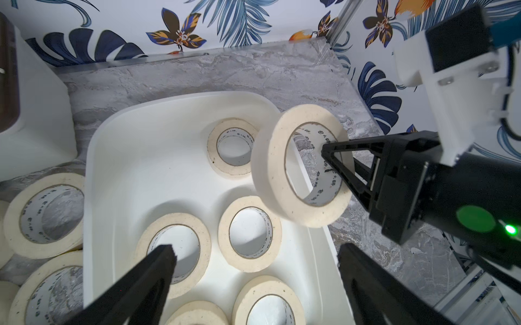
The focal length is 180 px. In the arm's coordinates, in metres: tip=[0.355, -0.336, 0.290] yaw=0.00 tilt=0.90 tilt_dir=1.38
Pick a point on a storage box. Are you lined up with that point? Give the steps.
Storage box: at (146, 157)
Going straight down, the gripper lands at: (224, 243)
Offset right in the picture ≈ -0.159 m
Offset up in the picture ≈ 0.146 m
Picture right, in the arm's axes = (cos(yaw), sin(yaw)) = (cos(0.00), sin(0.00)) = (1.000, 0.000)
Picture up, in the arm's axes = (-sin(yaw), cos(yaw)) = (0.000, 1.000)
Move = offset right * picture right + offset up * picture up = -0.159 * (1.000, 0.000) + 0.146 * (0.000, 1.000) = (-0.159, 0.146) m
Target = tip + move = (0.355, -0.336) + (-0.159, 0.146) = (0.196, -0.190) m
Length of the move = sqrt((-0.159)^2 + 0.146^2) = 0.216 m
Lined up (within 0.02 m)? 0.216 >= 0.02, so no
